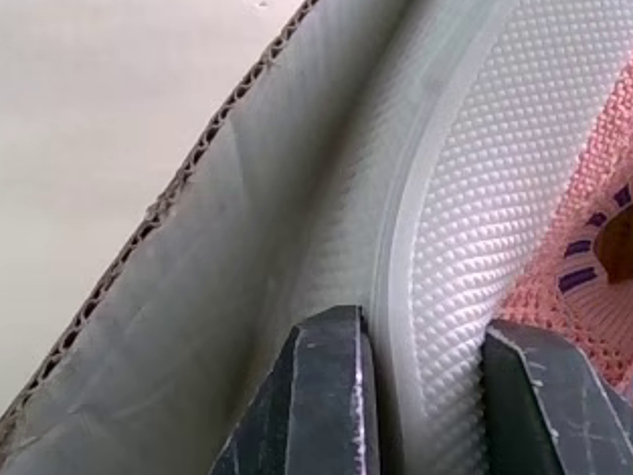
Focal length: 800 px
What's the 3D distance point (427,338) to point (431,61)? 3.9 cm
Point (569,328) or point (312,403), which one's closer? Point (312,403)
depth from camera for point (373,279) 8.8 cm
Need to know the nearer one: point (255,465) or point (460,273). Point (255,465)
